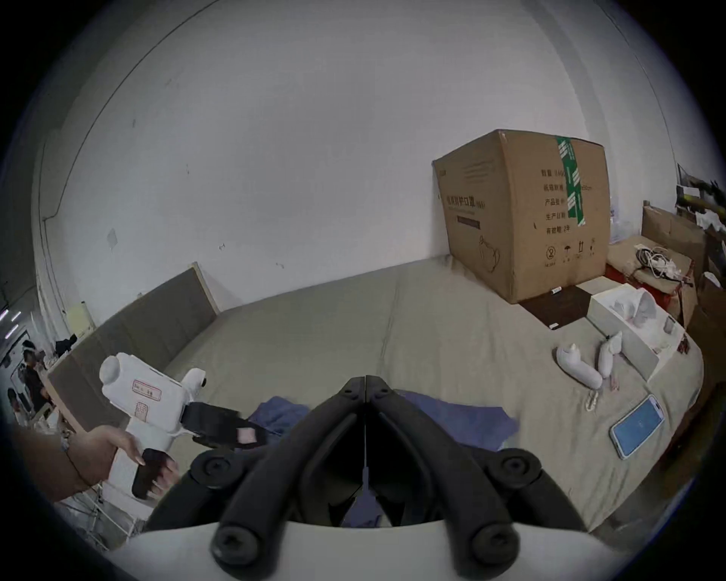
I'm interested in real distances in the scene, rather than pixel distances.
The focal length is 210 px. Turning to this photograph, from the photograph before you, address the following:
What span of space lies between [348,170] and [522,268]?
85.8cm

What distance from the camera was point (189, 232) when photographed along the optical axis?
103.4 centimetres

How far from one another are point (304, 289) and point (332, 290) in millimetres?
214

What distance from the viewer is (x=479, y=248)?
2.314ft

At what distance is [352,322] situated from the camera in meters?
0.695

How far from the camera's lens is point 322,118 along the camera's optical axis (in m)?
0.824

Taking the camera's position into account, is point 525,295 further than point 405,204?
No

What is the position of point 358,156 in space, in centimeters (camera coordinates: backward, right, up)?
(-91.0, -2.2, 65.1)

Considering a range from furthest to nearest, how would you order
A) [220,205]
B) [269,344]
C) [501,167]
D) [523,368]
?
[220,205], [269,344], [501,167], [523,368]

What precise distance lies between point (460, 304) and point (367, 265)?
1.998 ft

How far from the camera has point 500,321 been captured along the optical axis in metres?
0.490

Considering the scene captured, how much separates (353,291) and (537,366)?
0.734 metres

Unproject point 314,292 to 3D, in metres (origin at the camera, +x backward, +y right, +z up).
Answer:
(-1.060, -0.245, -0.008)

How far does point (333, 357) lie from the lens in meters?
0.552

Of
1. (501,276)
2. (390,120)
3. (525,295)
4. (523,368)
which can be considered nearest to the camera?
(523,368)

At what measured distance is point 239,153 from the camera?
2.860 ft

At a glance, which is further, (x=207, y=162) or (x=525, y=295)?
(x=207, y=162)

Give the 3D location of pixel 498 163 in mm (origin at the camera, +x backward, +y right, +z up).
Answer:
(-420, 351, 330)

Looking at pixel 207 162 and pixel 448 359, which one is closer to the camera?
pixel 448 359

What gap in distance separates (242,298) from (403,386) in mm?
1178

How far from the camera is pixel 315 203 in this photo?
3.292 ft

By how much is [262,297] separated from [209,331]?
14.88 inches

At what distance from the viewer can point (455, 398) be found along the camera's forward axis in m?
0.343
